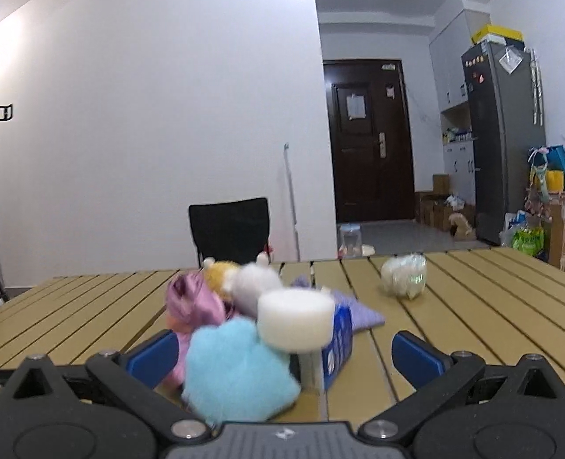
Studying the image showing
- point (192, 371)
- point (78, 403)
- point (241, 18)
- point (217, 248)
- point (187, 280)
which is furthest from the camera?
point (241, 18)

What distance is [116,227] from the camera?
198.2cm

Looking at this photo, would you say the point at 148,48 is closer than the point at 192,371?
No

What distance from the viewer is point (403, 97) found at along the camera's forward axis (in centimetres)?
385.2

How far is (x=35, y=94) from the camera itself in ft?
6.146

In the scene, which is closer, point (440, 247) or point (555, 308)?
point (555, 308)

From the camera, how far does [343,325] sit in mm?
290

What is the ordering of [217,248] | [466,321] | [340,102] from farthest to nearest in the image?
1. [340,102]
2. [217,248]
3. [466,321]

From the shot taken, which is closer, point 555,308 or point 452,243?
point 555,308

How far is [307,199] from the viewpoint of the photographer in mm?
1866

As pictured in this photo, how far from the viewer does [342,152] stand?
4.036m

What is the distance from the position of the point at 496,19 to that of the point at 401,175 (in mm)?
2385

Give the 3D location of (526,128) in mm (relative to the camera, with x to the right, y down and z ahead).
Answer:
(2042, -903, 2100)

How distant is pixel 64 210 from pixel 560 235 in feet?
10.880

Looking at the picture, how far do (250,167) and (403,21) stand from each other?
3.328 m

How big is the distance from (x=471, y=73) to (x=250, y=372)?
10.473 feet

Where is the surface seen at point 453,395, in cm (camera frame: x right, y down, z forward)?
(4.1, 3.9, 6.2)

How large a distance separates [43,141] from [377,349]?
2626 millimetres

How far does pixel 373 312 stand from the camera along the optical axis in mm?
392

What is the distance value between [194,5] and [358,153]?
9.249 feet

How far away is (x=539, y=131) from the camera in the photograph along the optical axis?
6.846ft

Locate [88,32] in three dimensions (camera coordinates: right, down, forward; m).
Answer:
(-1.418, -1.488, 1.771)

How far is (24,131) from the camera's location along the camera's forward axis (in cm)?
193.0
